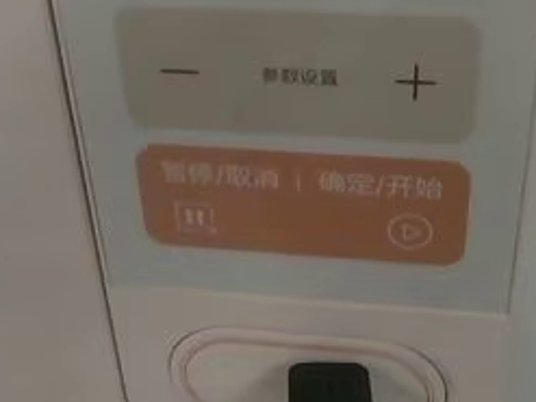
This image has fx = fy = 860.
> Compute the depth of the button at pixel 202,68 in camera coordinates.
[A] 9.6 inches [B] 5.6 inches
B
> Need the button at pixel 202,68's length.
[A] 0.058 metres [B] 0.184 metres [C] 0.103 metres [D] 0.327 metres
A
